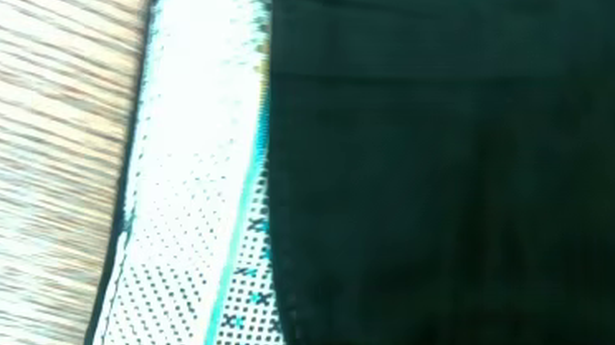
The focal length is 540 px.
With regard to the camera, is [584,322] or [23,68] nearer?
[23,68]

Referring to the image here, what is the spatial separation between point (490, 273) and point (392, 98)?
4.5 centimetres

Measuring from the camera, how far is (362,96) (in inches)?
3.97

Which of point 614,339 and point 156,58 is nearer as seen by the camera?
point 156,58

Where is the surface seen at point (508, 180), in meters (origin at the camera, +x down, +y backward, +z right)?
(0.002, -0.107, 0.041)

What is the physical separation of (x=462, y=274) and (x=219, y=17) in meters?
0.07

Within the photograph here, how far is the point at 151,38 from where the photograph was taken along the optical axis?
95 mm

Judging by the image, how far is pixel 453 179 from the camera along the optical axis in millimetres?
106

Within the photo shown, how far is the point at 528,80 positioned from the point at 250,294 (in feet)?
0.22

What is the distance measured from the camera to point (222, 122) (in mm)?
99

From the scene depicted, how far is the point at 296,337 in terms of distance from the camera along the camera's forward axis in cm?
10.7

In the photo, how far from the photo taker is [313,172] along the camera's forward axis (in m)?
0.10

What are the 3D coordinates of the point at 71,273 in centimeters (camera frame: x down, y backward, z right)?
(1.9, -10.4, -4.4)

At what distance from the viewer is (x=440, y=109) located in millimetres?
102

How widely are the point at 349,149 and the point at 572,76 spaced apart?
0.149 feet

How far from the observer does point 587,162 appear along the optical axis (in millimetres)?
107

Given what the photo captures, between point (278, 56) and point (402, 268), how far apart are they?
4.9cm

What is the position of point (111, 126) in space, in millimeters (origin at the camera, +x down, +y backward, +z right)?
(-8, -98, -34)

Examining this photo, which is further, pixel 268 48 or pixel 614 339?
pixel 614 339

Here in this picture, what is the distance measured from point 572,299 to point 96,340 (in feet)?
0.33

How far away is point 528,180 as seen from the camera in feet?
0.35
